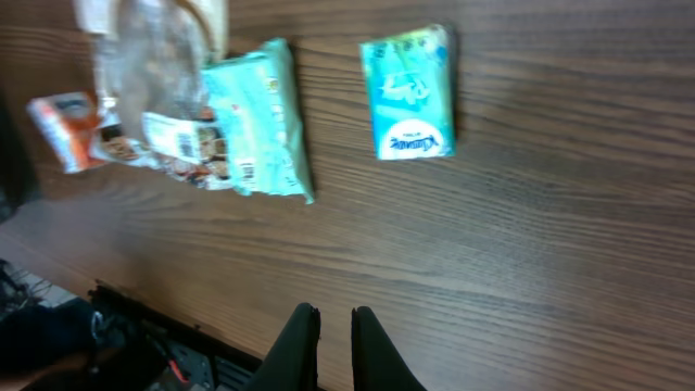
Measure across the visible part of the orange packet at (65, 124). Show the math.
Physical size: about 7.6 cm
Endpoints: (58, 95), (77, 172)
Size in pixels = sqrt((77 - 58)^2 + (172 - 95)^2) = 79 px
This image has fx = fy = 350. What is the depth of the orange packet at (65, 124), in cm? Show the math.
Depth = focal length * physical size / size in pixels = 350 * 7.6 / 79 = 33.7 cm
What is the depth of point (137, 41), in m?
0.267
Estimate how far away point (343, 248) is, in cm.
30.6
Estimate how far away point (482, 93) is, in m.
0.212
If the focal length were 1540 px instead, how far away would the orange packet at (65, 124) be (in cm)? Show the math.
Depth = focal length * physical size / size in pixels = 1540 * 7.6 / 79 = 148.2 cm
